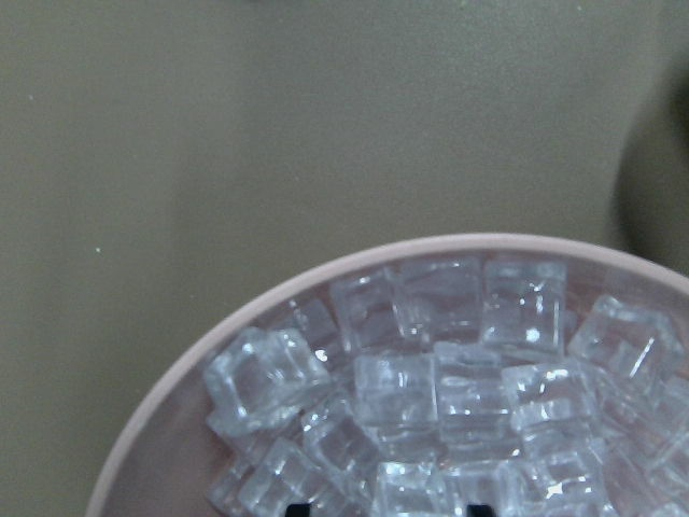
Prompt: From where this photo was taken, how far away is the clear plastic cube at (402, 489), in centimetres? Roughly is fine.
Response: 15cm.

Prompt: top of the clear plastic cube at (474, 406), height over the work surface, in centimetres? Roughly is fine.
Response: 7cm.

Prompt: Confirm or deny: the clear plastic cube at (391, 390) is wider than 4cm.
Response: No.

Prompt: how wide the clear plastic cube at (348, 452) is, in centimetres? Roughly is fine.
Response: 2cm.

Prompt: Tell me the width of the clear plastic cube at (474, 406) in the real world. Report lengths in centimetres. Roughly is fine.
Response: 2cm.

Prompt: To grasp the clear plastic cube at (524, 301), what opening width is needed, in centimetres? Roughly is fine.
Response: 2cm.

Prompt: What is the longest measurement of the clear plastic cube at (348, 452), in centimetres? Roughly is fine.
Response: 3cm.

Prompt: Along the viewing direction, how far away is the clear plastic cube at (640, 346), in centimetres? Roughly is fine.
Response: 14cm.

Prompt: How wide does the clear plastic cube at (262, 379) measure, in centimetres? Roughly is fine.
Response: 3cm.

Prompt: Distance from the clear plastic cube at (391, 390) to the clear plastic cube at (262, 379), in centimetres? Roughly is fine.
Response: 4cm.

